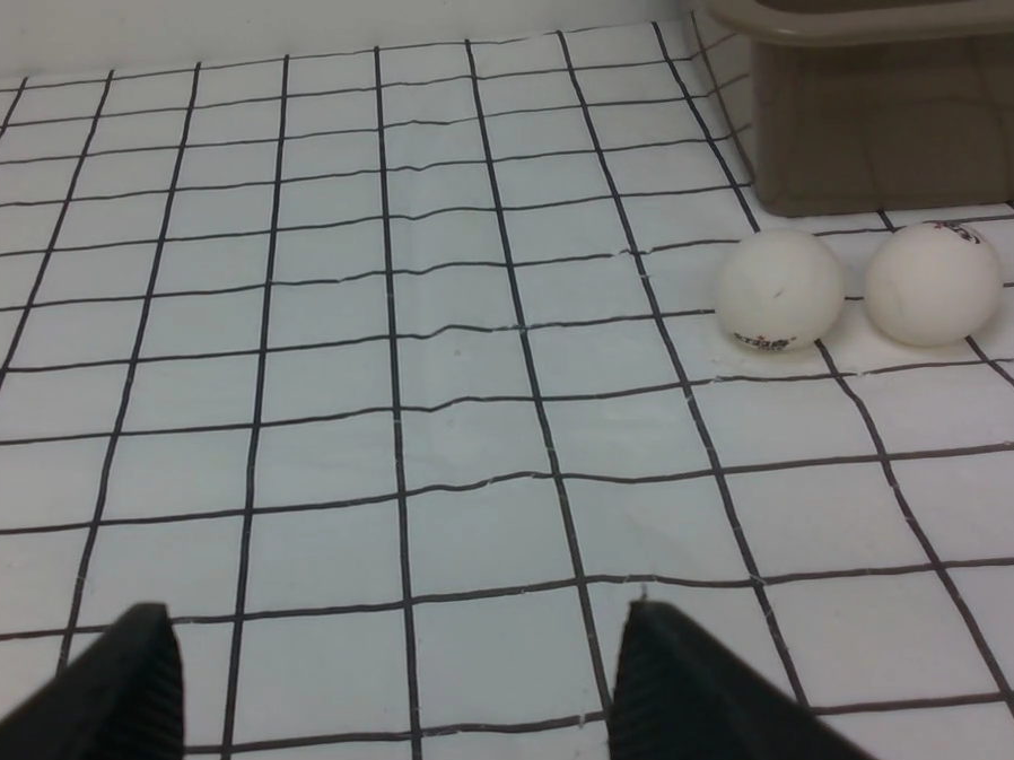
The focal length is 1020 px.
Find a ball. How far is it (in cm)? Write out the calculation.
Position in the image: (936, 284)
Opposite edges: (933, 223), (933, 346)
Span in pixels = 346 - 223 = 123 px
Real span ≈ 3.9 cm
Depth = focal length × real span / span in pixels = 1020 × 3.9 / 123 = 32.3 cm
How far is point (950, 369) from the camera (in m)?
0.33
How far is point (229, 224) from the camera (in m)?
0.43
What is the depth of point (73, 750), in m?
0.08
